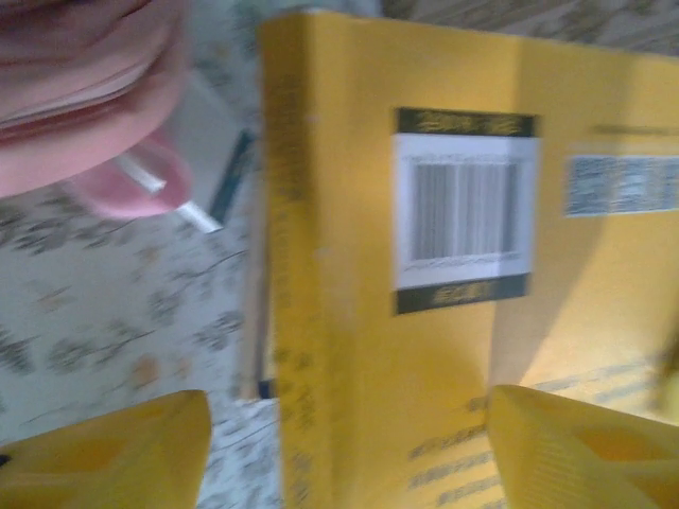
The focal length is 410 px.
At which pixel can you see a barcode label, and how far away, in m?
[465, 210], 0.085 m

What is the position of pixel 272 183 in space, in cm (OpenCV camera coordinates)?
(-1.3, -1.3, 7.7)

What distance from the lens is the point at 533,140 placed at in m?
0.09

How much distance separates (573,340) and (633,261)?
2.7 centimetres

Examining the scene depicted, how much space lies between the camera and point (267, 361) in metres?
0.32

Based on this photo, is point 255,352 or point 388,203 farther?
point 255,352

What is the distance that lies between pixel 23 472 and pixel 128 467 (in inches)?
0.59

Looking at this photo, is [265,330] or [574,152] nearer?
[574,152]

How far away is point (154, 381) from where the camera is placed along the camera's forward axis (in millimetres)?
246

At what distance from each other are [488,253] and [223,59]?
324 mm

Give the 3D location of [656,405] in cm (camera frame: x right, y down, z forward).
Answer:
(8.9, 4.3, 11.7)

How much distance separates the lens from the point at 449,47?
77 mm

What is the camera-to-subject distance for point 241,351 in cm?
30.7

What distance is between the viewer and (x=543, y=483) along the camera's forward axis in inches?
2.82

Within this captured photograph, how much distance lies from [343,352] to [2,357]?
0.19 metres

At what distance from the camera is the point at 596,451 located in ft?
0.24

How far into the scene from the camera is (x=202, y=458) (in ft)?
0.30

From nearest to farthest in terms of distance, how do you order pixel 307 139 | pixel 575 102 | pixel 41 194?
pixel 307 139 < pixel 575 102 < pixel 41 194
